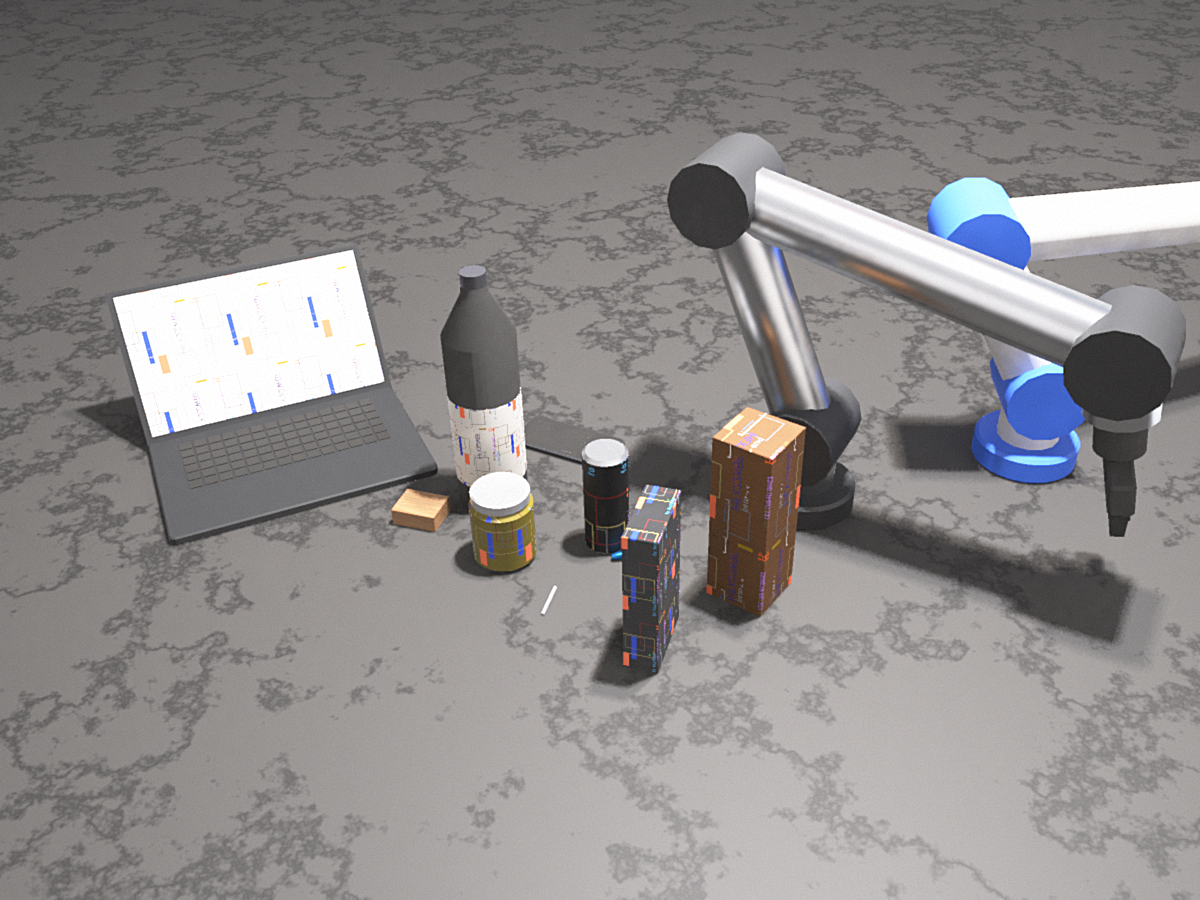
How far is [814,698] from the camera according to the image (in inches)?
45.47

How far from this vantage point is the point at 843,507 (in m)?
1.371

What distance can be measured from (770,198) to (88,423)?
101.6 cm

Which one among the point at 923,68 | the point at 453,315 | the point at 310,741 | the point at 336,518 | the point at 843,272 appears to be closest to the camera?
the point at 310,741

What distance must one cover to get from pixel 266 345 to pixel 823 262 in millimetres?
797

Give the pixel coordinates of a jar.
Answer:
[502,522]

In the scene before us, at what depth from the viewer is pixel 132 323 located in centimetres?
151.9

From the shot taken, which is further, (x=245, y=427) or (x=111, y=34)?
(x=111, y=34)

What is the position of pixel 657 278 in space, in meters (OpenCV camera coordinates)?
(0.098, -0.292, 1.944)

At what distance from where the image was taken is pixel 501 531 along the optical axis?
1285mm

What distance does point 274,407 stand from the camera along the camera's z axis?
5.236ft

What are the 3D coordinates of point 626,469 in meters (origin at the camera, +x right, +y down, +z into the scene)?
(0.030, 0.022, 1.292)

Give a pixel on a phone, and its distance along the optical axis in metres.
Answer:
(560, 438), 1.537 metres

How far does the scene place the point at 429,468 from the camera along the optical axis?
4.857ft

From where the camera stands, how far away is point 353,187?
231.7 centimetres

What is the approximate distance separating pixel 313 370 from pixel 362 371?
0.069 metres

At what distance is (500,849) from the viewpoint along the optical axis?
1017mm

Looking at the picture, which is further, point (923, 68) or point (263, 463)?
point (923, 68)

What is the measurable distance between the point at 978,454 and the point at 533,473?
57.6cm
